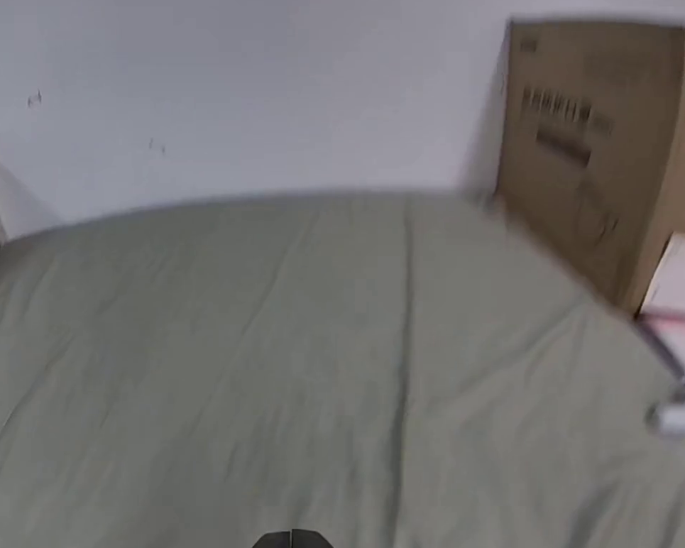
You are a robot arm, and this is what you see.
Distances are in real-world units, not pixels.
Measured point to point, pixel (136, 27) and pixel (380, 34) are 598 millimeters apart.
Pixel (586, 371) appears at a camera distance of 476 millimeters.
The picture puts pixel (380, 34) at a depth of 928 millimeters.
